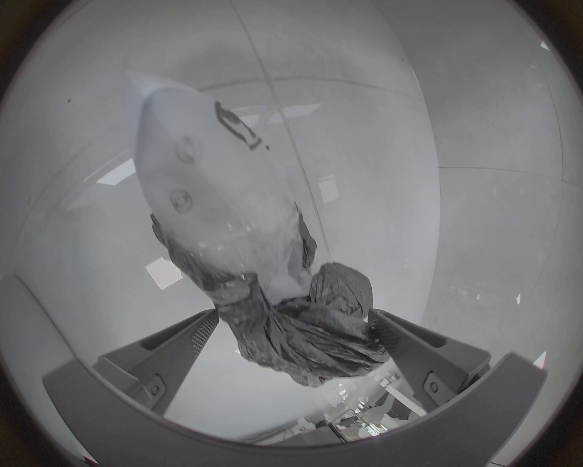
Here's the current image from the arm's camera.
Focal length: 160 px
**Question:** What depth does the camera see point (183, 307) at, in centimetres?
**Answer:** 11.8 cm.

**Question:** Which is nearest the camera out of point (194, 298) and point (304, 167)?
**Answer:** Point (194, 298).

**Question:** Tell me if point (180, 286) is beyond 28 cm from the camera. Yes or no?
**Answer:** No.

